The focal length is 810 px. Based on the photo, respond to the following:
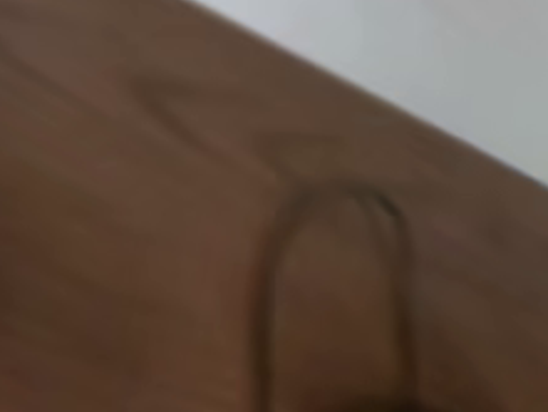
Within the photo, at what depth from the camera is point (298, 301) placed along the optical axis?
21.58 inches

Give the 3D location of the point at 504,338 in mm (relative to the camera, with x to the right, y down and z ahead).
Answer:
(190, 110, 646)

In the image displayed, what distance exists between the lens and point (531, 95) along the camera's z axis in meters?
0.695

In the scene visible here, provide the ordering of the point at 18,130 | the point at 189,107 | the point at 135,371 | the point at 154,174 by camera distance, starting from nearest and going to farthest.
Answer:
the point at 135,371
the point at 18,130
the point at 154,174
the point at 189,107

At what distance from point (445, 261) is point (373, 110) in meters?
0.145

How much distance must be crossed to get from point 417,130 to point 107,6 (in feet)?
0.923

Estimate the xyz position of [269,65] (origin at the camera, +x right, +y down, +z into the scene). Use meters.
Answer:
(-0.002, -0.110, 0.644)

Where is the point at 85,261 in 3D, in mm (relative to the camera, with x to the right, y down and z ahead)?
(-101, 31, 479)

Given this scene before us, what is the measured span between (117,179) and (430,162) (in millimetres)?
295

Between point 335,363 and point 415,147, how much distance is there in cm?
23.8

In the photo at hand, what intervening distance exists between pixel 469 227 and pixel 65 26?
0.357m

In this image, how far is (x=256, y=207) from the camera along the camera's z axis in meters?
0.566

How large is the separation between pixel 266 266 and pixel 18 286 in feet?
0.516

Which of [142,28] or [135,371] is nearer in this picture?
[135,371]

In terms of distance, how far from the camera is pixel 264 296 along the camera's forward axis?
53.4cm

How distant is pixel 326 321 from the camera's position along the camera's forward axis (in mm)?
553

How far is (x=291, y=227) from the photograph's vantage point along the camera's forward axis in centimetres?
57.5

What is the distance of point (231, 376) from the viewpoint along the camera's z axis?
0.495m

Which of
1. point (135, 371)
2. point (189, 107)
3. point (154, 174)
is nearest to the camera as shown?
point (135, 371)

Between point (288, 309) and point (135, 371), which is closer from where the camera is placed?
point (135, 371)

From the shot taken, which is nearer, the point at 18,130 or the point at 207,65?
the point at 18,130

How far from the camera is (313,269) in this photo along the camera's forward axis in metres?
0.568

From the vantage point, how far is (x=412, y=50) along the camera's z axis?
65.8 centimetres
